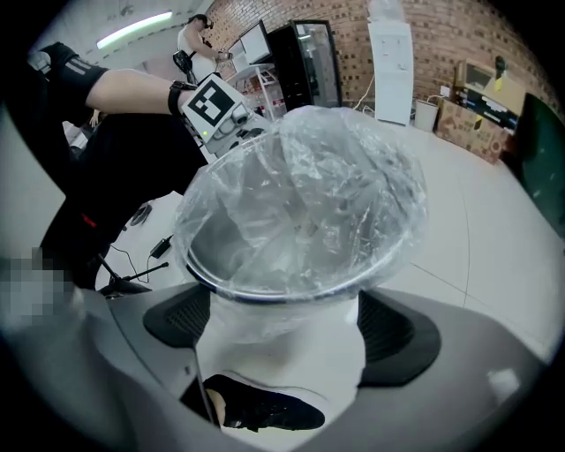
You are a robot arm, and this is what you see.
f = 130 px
I want to know how far the point at x=208, y=143 is from the camera. Answer: roughly 194 mm
Please report the distance between the lens and the point at x=220, y=338. Answer: roughly 277 mm
nearer the camera? the point at x=326, y=329 or the point at x=330, y=103 Answer: the point at x=326, y=329
Camera-to-point at x=309, y=101 range? Answer: roughly 1148 mm
